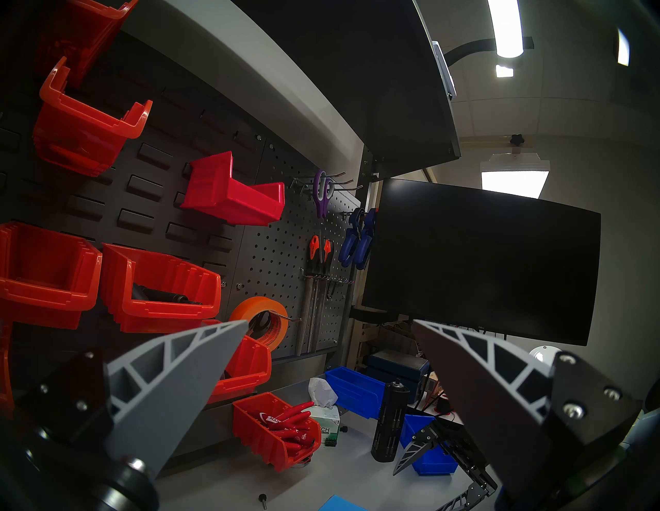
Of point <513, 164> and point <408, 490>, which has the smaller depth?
point <408, 490>
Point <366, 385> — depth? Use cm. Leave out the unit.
75.0
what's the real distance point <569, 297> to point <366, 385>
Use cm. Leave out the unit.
61.3
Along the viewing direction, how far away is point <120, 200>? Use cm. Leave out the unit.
30.8
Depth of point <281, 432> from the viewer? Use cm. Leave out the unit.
40.8
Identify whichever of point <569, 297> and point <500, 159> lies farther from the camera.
point <500, 159>
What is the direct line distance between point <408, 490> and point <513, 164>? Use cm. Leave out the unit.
119.8
